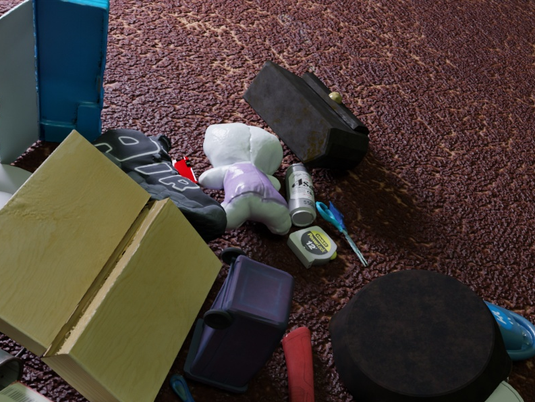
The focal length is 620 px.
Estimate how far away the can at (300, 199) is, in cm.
98.5
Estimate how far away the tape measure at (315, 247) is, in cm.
93.8
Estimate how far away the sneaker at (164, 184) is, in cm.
87.5
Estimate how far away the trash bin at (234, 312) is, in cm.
71.7
